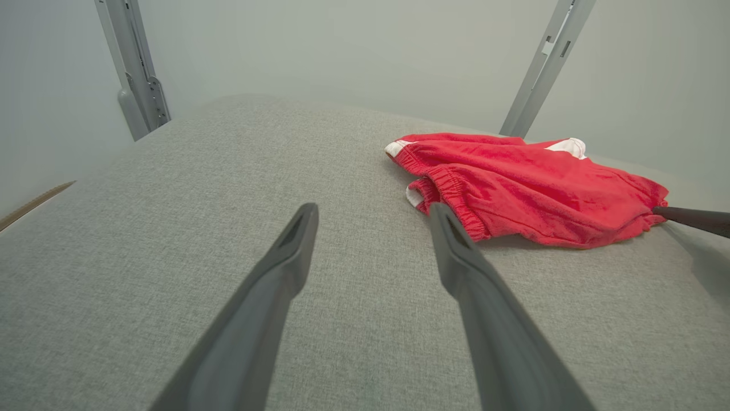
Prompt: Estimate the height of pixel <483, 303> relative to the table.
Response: It's 11.6 centimetres up.

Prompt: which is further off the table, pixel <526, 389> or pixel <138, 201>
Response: Pixel <526, 389> is higher.

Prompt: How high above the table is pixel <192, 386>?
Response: It's 11.3 centimetres up.

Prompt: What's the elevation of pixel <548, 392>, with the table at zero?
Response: It's 12.1 centimetres up.

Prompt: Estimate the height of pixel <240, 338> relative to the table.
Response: It's 11.2 centimetres up.

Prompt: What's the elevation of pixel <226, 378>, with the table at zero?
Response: It's 11.1 centimetres up.

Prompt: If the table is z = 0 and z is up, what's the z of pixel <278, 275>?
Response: It's 11.0 centimetres up.

